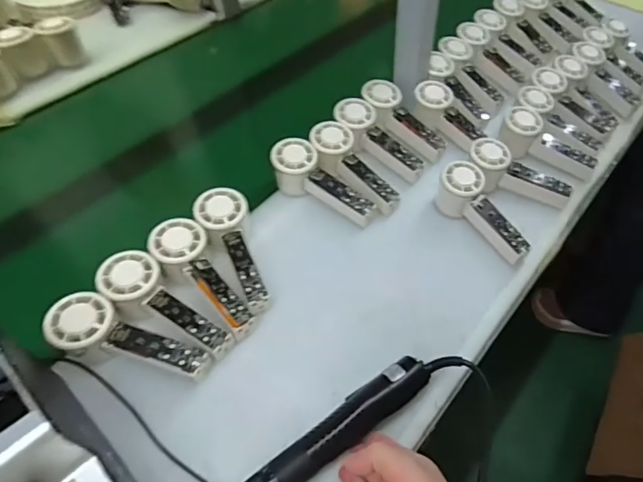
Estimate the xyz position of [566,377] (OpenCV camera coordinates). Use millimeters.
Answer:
(684, 379, 1246)

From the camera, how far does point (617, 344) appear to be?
118.8 cm

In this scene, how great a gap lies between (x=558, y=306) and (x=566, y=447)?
1.241 ft

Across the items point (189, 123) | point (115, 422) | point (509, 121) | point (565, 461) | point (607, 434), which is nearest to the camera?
point (115, 422)

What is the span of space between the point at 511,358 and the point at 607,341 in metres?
0.343

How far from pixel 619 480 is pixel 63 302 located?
1133 millimetres

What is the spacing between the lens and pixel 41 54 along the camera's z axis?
2.770ft

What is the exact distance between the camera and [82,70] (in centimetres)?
86.1

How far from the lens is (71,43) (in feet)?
2.749

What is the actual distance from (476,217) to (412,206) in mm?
89

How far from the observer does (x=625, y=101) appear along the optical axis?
2.405 ft

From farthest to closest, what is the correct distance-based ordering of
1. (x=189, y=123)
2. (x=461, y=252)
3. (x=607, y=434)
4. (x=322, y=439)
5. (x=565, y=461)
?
(x=565, y=461), (x=607, y=434), (x=189, y=123), (x=461, y=252), (x=322, y=439)

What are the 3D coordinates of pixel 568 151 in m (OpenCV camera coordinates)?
(0.357, -0.129, 0.641)

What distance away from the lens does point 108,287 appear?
527 millimetres

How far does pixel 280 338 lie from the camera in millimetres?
543

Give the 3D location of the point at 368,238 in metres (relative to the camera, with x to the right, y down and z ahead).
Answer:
(0.064, -0.003, 0.605)

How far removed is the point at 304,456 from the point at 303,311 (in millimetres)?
163

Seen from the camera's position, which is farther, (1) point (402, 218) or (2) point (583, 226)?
(2) point (583, 226)

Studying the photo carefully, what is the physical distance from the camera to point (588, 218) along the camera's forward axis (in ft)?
3.859

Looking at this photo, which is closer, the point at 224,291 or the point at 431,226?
the point at 224,291

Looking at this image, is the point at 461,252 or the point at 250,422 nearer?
the point at 250,422

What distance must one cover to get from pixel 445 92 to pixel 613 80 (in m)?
0.323

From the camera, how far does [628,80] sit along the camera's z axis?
30.17 inches
